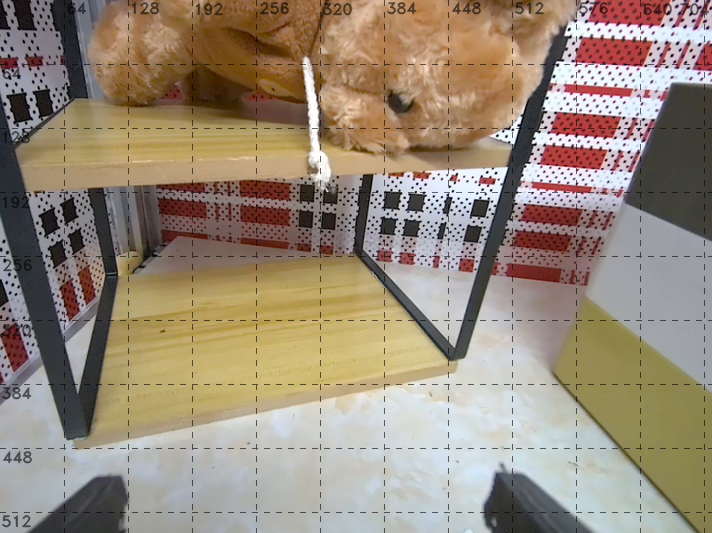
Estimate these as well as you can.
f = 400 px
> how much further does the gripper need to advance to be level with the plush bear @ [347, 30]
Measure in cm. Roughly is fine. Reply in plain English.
Close to 16 centimetres.
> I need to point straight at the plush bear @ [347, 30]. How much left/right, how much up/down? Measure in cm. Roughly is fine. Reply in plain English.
Adjust 2 centimetres to the right and 10 centimetres up.
